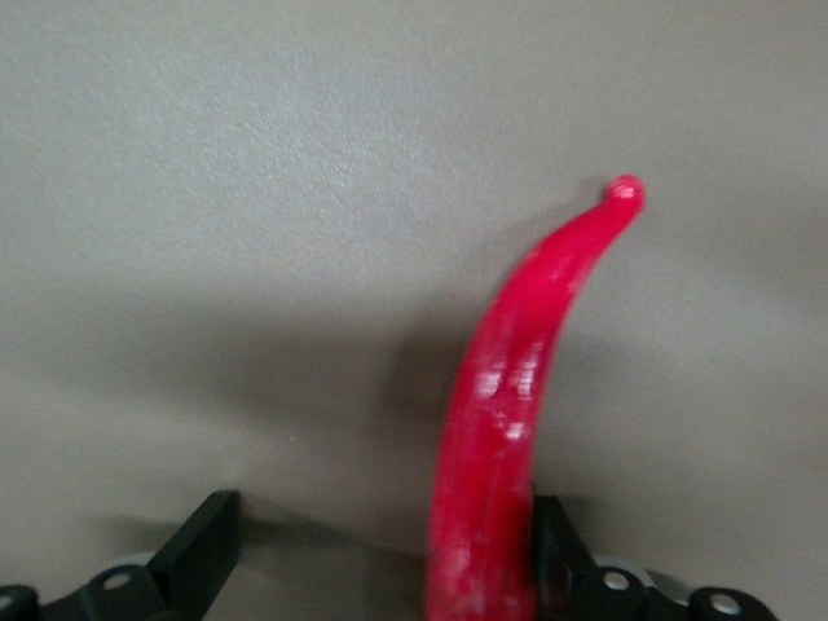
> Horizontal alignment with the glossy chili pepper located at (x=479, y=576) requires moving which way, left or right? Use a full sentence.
Measured against the claw, the glossy chili pepper located at (x=479, y=576) lies right.
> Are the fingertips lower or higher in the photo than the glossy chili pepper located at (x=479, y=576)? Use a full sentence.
In the photo, the fingertips appear higher than the glossy chili pepper located at (x=479, y=576).
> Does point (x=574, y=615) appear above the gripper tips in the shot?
No.
